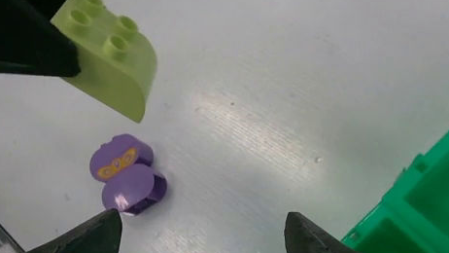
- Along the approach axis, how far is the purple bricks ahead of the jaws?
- about 6.5 inches
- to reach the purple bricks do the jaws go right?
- no
